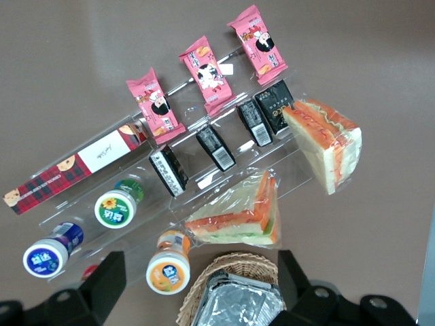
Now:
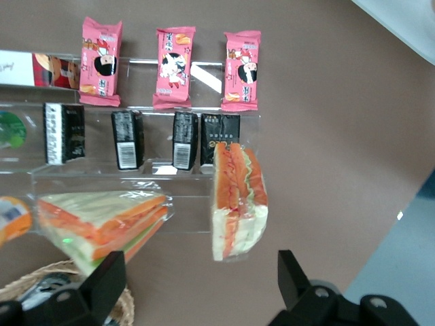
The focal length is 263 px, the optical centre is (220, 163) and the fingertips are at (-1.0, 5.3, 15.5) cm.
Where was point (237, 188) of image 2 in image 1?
[326, 129]
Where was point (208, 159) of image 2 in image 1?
[279, 126]
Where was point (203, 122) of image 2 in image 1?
[259, 101]
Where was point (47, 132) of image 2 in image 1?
[162, 175]
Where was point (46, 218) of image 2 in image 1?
[202, 230]
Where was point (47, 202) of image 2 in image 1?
[195, 220]
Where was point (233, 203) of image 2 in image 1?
[332, 140]
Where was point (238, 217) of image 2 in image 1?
[342, 147]
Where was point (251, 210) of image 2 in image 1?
[349, 136]
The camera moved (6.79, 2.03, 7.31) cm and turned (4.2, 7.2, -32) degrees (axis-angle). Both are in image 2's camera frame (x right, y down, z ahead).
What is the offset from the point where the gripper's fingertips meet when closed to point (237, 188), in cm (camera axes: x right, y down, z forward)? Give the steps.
In image 1: (326, 129)
Lens distortion: small
Corrected for the turn = (326, 129) rotated by (-4.2, -7.2, 32) degrees = (288, 198)
Disparity in x = 288 − 237 = 51 px
Pixels from centre = 288 − 220 = 68 px
Depth = (focal length × move right − pixels from centre × move ahead) ÷ disparity = (263 × 6.79 − 68 × 7.31) ÷ 51 = (1785.77 − 497.08) ÷ 51 = 1288.69 ÷ 51 = 25.3 cm
Right of the camera = (x − centre x) × depth ÷ focal length = (237 − 220) × 25.3 ÷ 263 = 1.6 cm
Down from the camera = (y − centre y) × depth ÷ focal length = (188 − 163) × 25.3 ÷ 263 = 2.4 cm
Offset = (right, down, depth) − fingertips = (1.6, 2.4, 25.3) − (-1.0, 5.3, 15.5) = (2.6, -2.9, 9.8) cm
Would the fingertips close on that exact spot? no
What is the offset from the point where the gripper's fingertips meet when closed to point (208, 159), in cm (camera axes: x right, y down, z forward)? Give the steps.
In image 1: (279, 126)
Lens distortion: small
Corrected for the turn = (279, 126) rotated by (-4.2, -7.2, 32) degrees = (252, 172)
Disparity in x = 252 − 208 = 44 px
Pixels from centre = 252 − 220 = 32 px
Depth = (focal length × move right − pixels from centre × move ahead) ÷ disparity = (263 × 6.79 − 32 × 7.31) ÷ 44 = (1785.77 − 233.92) ÷ 44 = 1551.85 ÷ 44 = 35.3 cm
Right of the camera = (x − centre x) × depth ÷ focal length = (208 − 220) × 35.3 ÷ 263 = -1.6 cm
Down from the camera = (y − centre y) × depth ÷ focal length = (159 − 163) × 35.3 ÷ 263 = -0.5 cm
Offset = (right, down, depth) − fingertips = (-1.6, -0.5, 35.3) − (-1.0, 5.3, 15.5) = (-0.6, -5.8, 19.8) cm
Would the fingertips close on that exact spot? no
